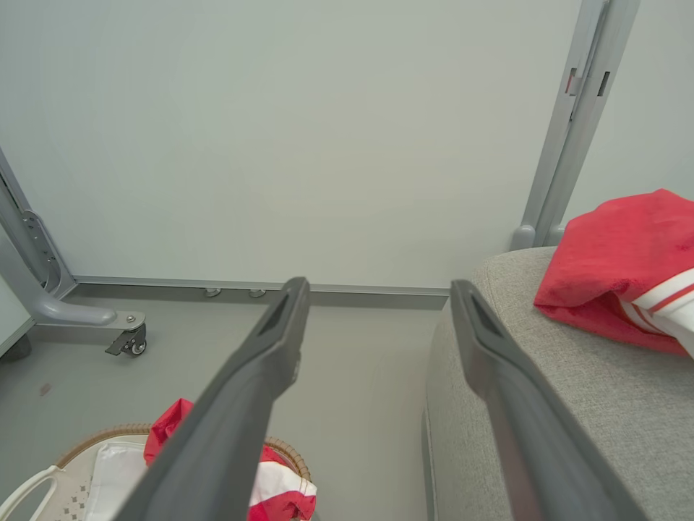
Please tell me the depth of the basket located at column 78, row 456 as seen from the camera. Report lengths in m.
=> 0.410 meters
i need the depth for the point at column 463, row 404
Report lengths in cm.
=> 30.9 centimeters
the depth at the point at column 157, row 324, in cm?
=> 79.1 centimeters
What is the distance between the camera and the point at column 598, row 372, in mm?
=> 242 millimeters
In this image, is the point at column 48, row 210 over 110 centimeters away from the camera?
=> no
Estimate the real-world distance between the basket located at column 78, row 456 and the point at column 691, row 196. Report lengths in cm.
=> 100.6 centimeters
